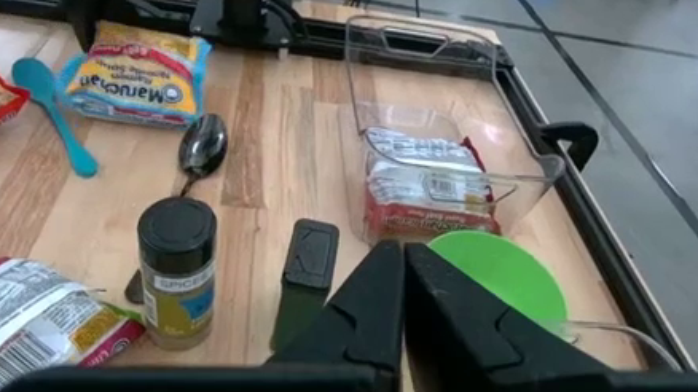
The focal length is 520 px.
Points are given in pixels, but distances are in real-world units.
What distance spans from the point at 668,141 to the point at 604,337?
2625 millimetres

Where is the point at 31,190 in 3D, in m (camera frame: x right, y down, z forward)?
(-0.265, -0.005, 0.433)

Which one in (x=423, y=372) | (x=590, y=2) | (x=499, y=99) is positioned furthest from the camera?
(x=590, y=2)

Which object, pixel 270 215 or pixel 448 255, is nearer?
pixel 448 255

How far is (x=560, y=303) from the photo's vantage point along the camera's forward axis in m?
0.399

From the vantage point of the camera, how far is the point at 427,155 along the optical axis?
19.22 inches

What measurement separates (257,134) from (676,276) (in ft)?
6.162

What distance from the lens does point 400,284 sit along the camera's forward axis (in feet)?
0.273

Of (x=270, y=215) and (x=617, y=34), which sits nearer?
(x=270, y=215)

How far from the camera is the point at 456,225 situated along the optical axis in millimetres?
460

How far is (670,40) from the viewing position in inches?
145.62

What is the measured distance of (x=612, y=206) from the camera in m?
2.096

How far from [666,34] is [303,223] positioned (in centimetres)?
435.6

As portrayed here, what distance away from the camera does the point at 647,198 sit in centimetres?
218.6

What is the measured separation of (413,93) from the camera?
0.663 metres

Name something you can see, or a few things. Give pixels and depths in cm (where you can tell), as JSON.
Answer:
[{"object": "wooden counter", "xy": [262, 125], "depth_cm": 55.9}, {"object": "spoon", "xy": [204, 144], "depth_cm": 48.6}, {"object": "noodle packet", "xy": [431, 184]}, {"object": "green lid", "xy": [498, 278]}, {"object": "clear bin", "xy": [439, 94]}, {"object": "spice jar", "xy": [177, 268], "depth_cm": 29.9}]

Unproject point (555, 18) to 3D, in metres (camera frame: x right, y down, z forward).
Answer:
(1.448, -1.247, 3.553)

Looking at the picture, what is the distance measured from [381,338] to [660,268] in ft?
7.057
